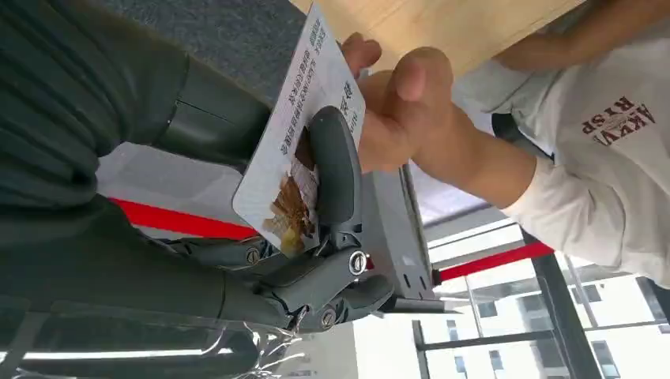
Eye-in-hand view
How far away from the viewer does the surface at [476, 28] sit in millimetres? No need to be exact. Answer: 470 mm.
How far away from the viewer does the surface at [502, 96] sit in millimetres? No need to be exact. Answer: 776 mm.
How far away from the viewer does the surface at [596, 173] sit in millimetres? No need to be exact. Answer: 569 mm.
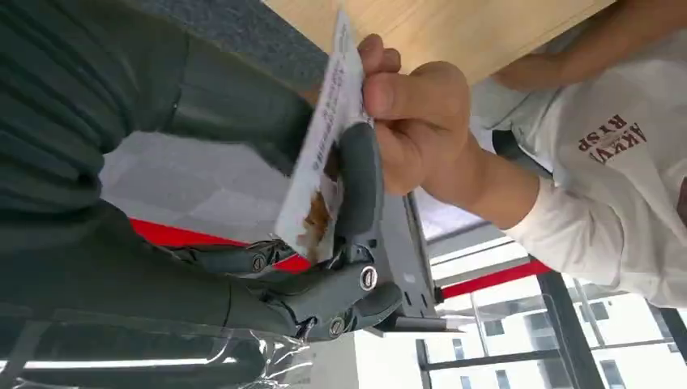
How far away from the viewer does the surface at [646, 153] sit in millimetres? No need to be exact. Answer: 546 mm.
How far away from the viewer does the surface at [642, 117] sit in millimetres? No need to be exact. Answer: 556 mm.
How far away from the viewer does the surface at [579, 367] sit in millimetres? No need to be exact. Answer: 2110 mm.
